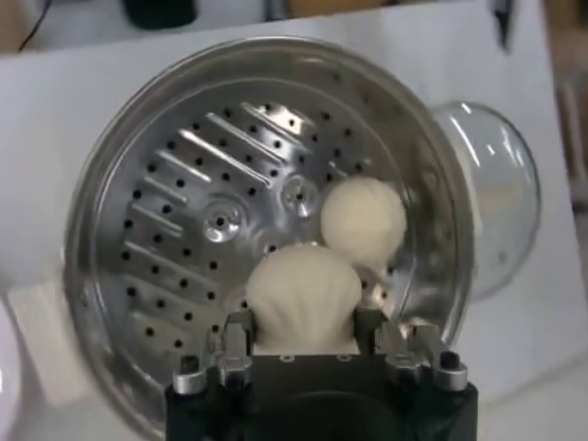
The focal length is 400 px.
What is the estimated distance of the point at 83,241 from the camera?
262mm

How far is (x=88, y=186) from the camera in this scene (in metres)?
0.232

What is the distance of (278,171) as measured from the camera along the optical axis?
1.113 ft

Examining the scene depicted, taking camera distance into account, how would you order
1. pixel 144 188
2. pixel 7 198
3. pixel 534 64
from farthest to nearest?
pixel 534 64 > pixel 7 198 > pixel 144 188

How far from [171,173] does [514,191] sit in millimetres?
520

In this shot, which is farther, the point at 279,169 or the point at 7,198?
the point at 7,198

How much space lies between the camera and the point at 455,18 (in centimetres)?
57.5

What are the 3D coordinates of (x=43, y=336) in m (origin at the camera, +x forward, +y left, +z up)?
(0.239, 0.156, -0.072)

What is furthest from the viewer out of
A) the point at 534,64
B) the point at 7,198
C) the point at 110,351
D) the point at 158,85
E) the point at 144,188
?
the point at 534,64

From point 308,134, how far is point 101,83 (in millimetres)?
249

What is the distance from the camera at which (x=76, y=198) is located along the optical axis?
8.83 inches

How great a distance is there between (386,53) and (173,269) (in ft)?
1.359

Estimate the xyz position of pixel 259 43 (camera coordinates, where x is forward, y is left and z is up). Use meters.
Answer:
(0.260, 0.023, 0.116)

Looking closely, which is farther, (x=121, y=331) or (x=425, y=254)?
(x=425, y=254)

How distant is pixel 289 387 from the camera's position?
145mm

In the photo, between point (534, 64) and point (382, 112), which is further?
point (534, 64)

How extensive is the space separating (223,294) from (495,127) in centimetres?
48.7

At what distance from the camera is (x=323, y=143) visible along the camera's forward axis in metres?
0.353

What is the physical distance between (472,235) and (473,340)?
0.349 meters

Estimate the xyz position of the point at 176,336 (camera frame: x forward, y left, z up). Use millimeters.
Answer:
(315, 95, -93)

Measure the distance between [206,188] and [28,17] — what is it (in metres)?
0.848

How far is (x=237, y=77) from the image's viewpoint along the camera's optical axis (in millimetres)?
318

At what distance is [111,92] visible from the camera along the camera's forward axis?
432 millimetres
